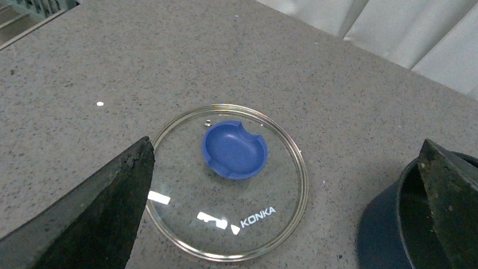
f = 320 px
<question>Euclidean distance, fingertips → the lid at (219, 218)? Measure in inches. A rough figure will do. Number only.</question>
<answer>9</answer>
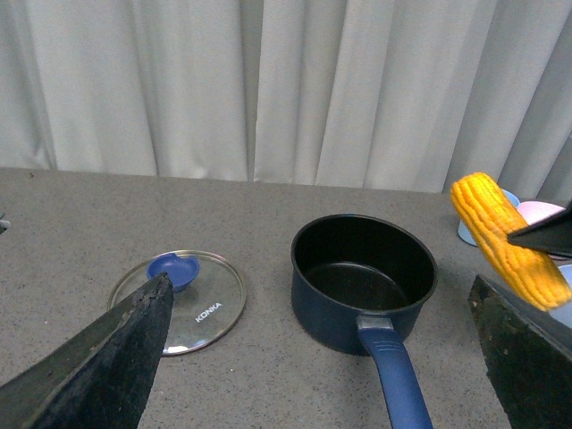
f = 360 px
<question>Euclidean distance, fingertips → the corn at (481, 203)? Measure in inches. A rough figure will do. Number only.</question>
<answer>12</answer>
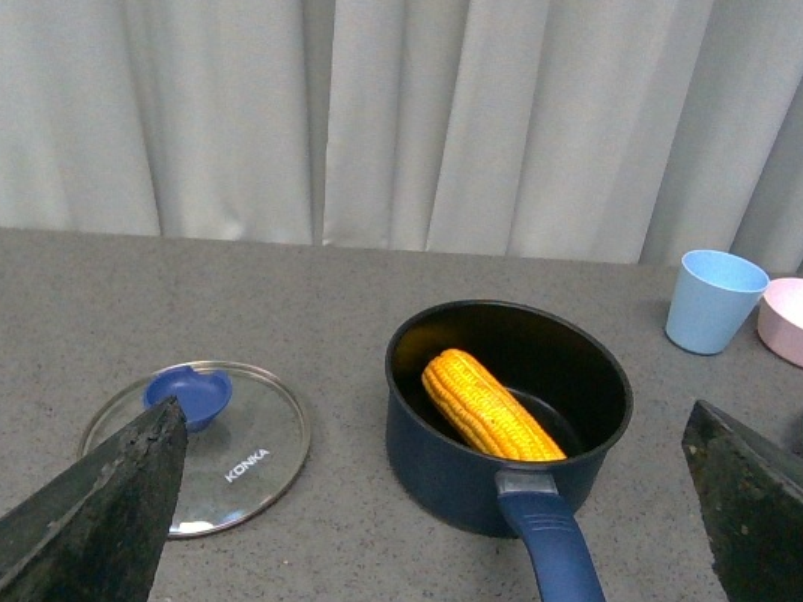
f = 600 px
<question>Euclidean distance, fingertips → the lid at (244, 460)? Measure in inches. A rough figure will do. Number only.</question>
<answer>15</answer>
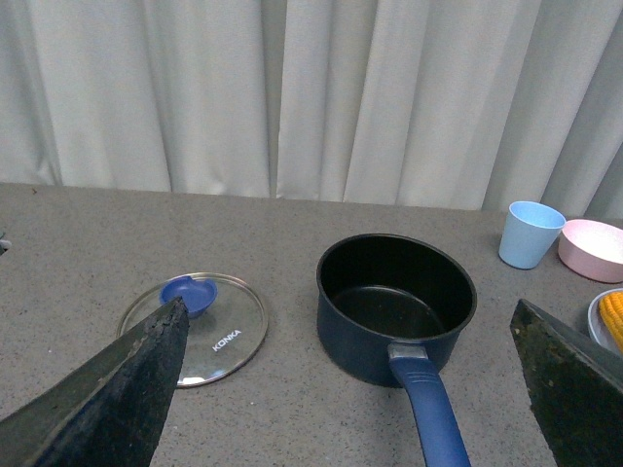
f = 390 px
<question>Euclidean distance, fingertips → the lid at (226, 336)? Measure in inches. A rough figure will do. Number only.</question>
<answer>15</answer>
